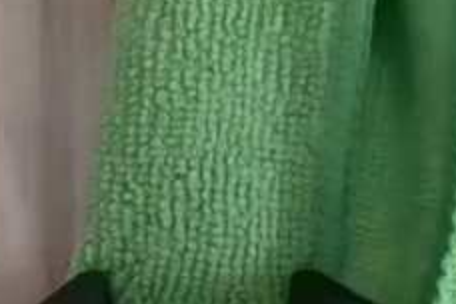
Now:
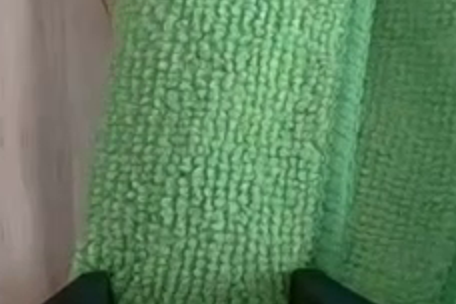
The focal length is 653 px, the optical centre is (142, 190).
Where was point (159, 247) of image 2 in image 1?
[159, 248]
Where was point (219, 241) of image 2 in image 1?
[219, 244]
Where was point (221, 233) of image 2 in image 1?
[220, 236]
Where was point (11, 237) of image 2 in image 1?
[10, 231]
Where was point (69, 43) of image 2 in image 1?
[76, 40]
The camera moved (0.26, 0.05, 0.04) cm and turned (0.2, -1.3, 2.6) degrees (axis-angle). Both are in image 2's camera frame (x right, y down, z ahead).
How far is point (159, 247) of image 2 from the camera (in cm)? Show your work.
Same point in image 1: (159, 248)
Lens distortion: small
Corrected for the turn = (159, 248) rotated by (-0.2, 1.3, -2.6) degrees = (177, 249)
Shift in x = 177 − 159 = 18 px
Pixels from centre = 177 − 142 = 35 px
Depth = (focal length × move right − pixels from centre × move ahead) / shift = (653 × 0.26 − 35 × 0.04) / 18 = (169.78 − 1.4) / 18 = 168.38 / 18 = 9.4 cm
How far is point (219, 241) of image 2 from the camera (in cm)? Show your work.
Same point in image 1: (219, 244)
Lens distortion: small
Corrected for the turn = (219, 244) rotated by (-0.2, 1.3, -2.6) degrees = (237, 243)
Shift in x = 237 − 219 = 18 px
Pixels from centre = 237 − 142 = 95 px
Depth = (focal length × move right − pixels from centre × move ahead) / shift = (653 × 0.26 − 95 × 0.04) / 18 = (169.78 − 3.8) / 18 = 165.98 / 18 = 9.2 cm
